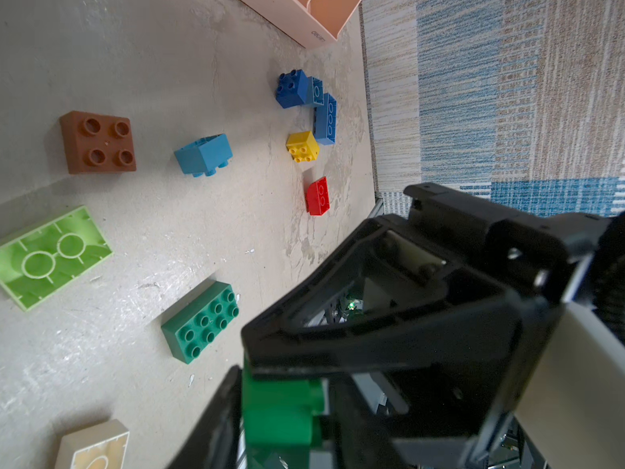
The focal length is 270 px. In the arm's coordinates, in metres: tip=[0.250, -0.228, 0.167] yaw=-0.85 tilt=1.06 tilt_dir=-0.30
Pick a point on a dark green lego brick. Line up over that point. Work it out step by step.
Dark green lego brick: pixel (280, 409)
Where the gripper would land: (106, 311)
Error right in the picture ≈ -0.016 m, ignoring height (the point only appears right of the landing spot because of the viewpoint)
Error up in the picture ≈ 0.000 m
Picture right, in the arm's axes = (cos(yaw), sin(yaw)) = (cos(-0.85), sin(-0.85)) = (0.660, -0.751)
Picture up, in the arm's axes = (-sin(yaw), cos(yaw)) = (0.751, 0.660)
Move = error right × picture right + error up × picture up = -0.016 × (0.660, -0.751) + 0.000 × (0.751, 0.660) = (-0.011, 0.012) m
Target = tip + move = (0.250, -0.228) + (-0.011, 0.012) = (0.239, -0.216) m
Length of the move = √((-0.011)² + 0.012²) = 0.016 m
Lined up to begin with (within 0.02 m)? 0.016 < 0.02, so yes
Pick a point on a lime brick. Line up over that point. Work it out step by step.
Lime brick: pixel (44, 257)
Where the gripper would land: (106, 311)
Error right in the picture ≈ -0.036 m
Error up in the picture ≈ 0.037 m
Picture right, in the arm's axes = (cos(yaw), sin(yaw)) = (cos(-0.85), sin(-0.85)) = (0.660, -0.751)
Picture up, in the arm's axes = (-sin(yaw), cos(yaw)) = (0.751, 0.660)
Move = error right × picture right + error up × picture up = -0.036 × (0.660, -0.751) + 0.037 × (0.751, 0.660) = (0.004, 0.051) m
Target = tip + move = (0.250, -0.228) + (0.004, 0.051) = (0.254, -0.177) m
Length of the move = √(0.004² + 0.051²) = 0.051 m
Lined up to begin with (within 0.02 m)? 0.051 ≥ 0.02, so no
